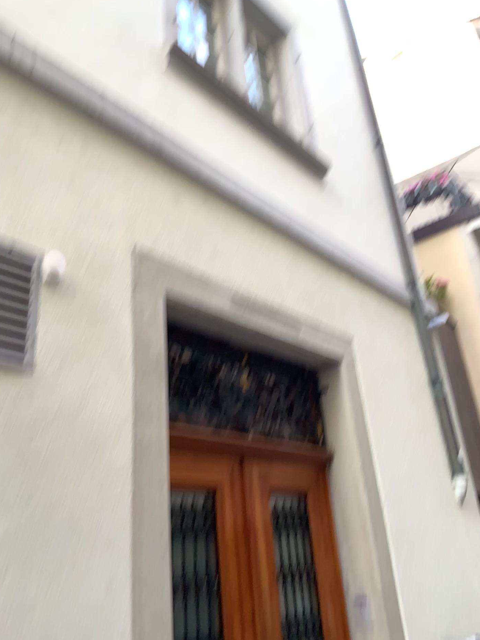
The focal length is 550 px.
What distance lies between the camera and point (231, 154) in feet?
12.0

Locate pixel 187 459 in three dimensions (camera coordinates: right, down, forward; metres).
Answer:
(-0.27, 0.72, 2.82)

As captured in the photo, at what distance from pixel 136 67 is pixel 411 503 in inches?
133

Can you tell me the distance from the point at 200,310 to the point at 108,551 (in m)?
1.32

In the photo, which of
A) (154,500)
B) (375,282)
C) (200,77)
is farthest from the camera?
(375,282)

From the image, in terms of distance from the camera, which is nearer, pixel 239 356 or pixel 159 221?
pixel 159 221

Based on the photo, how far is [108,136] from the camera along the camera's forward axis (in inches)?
109

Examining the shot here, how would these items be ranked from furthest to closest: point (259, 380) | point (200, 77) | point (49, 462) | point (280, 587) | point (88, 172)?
point (200, 77), point (259, 380), point (280, 587), point (88, 172), point (49, 462)

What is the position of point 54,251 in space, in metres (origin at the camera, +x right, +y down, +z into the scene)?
(-0.77, -0.28, 2.27)

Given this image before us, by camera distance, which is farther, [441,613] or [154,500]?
[441,613]

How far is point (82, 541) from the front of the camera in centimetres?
195

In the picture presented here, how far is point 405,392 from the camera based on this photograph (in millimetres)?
4528

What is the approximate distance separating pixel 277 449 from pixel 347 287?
62.7 inches

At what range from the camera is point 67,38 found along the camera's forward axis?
285 cm

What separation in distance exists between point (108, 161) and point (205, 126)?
1.04 meters

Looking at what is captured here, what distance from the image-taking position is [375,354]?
4344 mm

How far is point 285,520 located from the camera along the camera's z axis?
10.8 ft

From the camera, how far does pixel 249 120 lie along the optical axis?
13.4ft

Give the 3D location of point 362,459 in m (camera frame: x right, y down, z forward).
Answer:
(0.80, 0.91, 3.59)

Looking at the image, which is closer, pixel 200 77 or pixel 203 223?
pixel 203 223

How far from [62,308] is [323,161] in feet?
10.6

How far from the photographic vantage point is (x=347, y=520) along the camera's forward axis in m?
3.46

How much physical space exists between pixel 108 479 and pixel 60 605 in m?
0.45
